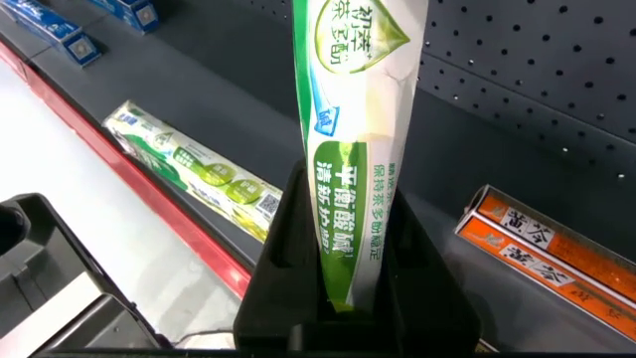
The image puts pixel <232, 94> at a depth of 457 mm.
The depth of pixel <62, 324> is 432 mm.
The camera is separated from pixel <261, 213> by 272 mm.
